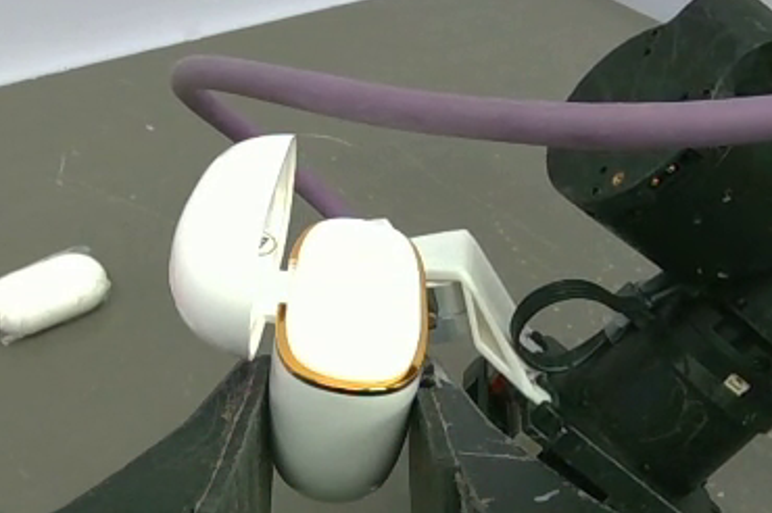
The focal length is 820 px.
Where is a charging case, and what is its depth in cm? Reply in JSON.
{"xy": [341, 292], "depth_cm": 12.7}
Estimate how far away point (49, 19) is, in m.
0.686
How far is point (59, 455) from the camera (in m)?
0.392
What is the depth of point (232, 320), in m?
0.122
